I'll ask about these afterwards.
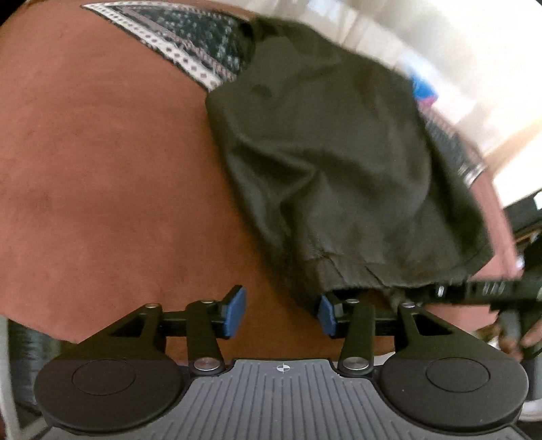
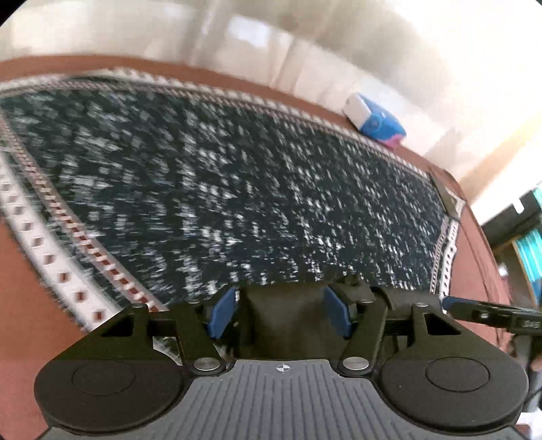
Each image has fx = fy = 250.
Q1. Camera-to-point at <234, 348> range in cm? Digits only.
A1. 15.3

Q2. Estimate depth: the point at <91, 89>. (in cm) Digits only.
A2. 22.5

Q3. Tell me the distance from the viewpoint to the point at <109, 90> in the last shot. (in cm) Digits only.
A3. 23.7

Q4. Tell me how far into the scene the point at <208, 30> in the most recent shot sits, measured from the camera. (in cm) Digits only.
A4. 31.1

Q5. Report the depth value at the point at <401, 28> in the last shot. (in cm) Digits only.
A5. 33.1

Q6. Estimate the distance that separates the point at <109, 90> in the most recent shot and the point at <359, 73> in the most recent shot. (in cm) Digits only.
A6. 45.6

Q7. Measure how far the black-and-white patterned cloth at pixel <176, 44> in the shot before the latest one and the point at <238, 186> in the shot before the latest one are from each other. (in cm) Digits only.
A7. 25.6

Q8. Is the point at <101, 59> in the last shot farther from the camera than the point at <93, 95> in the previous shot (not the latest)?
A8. yes

